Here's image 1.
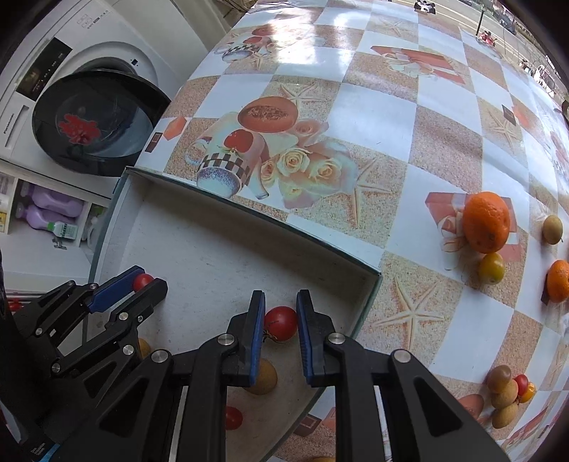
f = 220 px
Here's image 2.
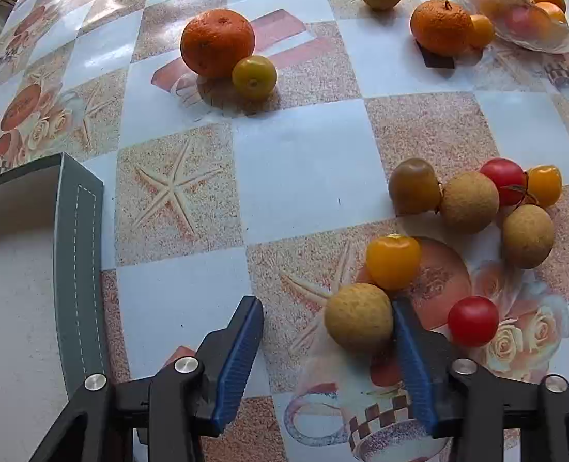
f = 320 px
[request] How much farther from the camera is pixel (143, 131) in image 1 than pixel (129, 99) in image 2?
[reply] 38.1 centimetres
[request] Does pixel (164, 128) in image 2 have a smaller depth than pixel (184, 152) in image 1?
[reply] Yes
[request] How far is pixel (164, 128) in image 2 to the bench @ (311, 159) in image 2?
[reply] 8.0 centimetres
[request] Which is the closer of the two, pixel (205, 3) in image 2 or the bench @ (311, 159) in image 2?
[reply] The bench @ (311, 159) in image 2
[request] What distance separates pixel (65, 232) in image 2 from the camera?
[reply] 11.2 centimetres
